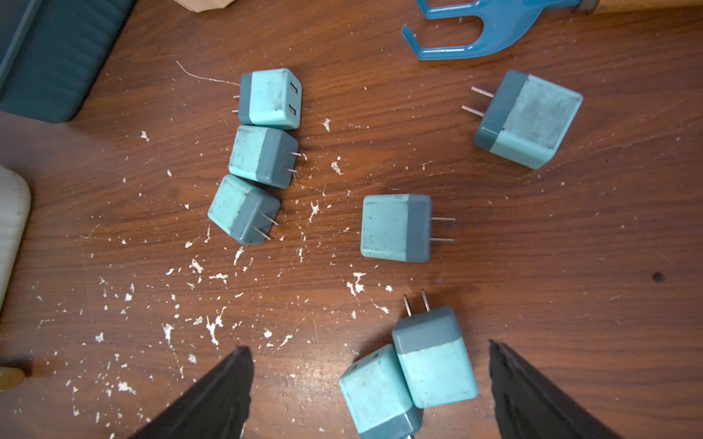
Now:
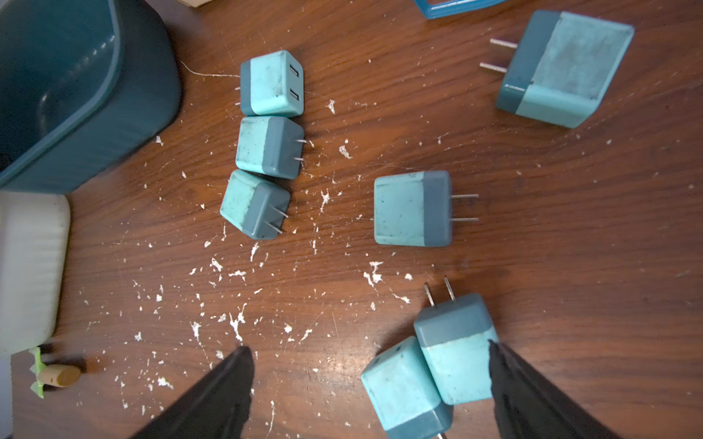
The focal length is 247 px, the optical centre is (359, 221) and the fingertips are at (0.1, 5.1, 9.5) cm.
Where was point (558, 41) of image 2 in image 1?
[525, 98]
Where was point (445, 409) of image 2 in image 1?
[416, 413]
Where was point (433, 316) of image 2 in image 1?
[410, 326]
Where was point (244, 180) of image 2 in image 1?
[236, 186]
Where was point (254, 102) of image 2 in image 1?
[252, 113]
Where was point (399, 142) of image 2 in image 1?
[387, 164]
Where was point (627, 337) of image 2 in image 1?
[571, 350]
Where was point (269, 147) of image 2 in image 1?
[264, 157]
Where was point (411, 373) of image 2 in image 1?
[387, 378]
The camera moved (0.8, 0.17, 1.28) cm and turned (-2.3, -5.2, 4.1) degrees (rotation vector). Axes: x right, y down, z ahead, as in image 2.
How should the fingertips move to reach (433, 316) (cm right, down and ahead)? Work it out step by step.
Match in image 1: (410, 326)
Lens distortion: small
With the camera's turn undone = (410, 326) rotated by (2.3, 5.2, -4.1) degrees = (440, 312)
Parallax in x = 440 - 433 = 7 px, too small to triangulate
Depth by eye ≈ 14.6 cm
Right of the camera ≈ 4.4 cm
Down from the camera ≈ 5.3 cm
From the fingertips = (right, down, depth) - fingertips = (4.4, 5.3, 14.6) - (0.1, 5.1, 9.5) = (4.3, 0.2, 5.1) cm
If I closed now, would that point be between the fingertips? no
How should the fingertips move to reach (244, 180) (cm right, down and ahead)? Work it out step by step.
Match in image 1: (236, 186)
Lens distortion: small
With the camera's turn undone = (236, 186) rotated by (2.3, 5.2, -4.1) degrees = (260, 185)
Parallax in x = 260 - 244 = 16 px
Pixels from centre = 260 - 359 = -99 px
Depth = (focal length · move right - pixels from centre · move ahead) / parallax = (247 · 0.8 - (-99) · 1.28) / 16 = (197.6 - (-126.72)) / 16 = 324.32 / 16 = 20.3 cm
Right of the camera ≈ -9.5 cm
Down from the camera ≈ -3.1 cm
From the fingertips = (right, down, depth) - fingertips = (-9.5, -3.1, 20.3) - (0.1, 5.1, 9.5) = (-9.6, -8.2, 10.8) cm
If I closed now, would that point be between the fingertips? no
